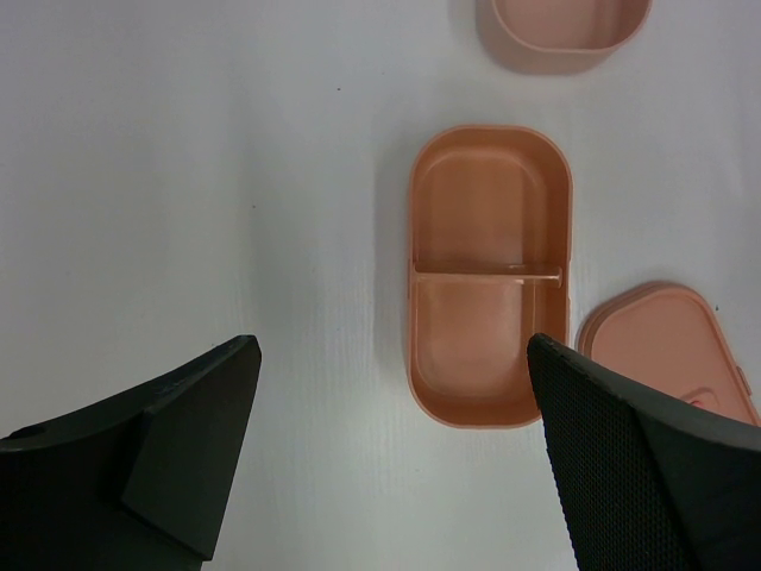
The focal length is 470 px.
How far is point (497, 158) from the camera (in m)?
0.320
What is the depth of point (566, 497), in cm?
11.6
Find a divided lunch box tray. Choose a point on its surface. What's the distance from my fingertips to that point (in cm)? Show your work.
Where the fingertips would meet: at (389, 346), depth ≈ 14.9 cm
Divided lunch box tray: at (490, 187), depth ≈ 32.2 cm
Ahead = object depth − fingertip depth = 32.2 − 14.9 = 17.3 cm
Right of the fingertips ≈ 7.1 cm
Down from the fingertips ≈ -8.8 cm
Distance = √(ahead² + right² + down²) = √(17.3² + 7.1² + (-8.8)²) = 20.7 cm
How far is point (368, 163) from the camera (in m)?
0.324
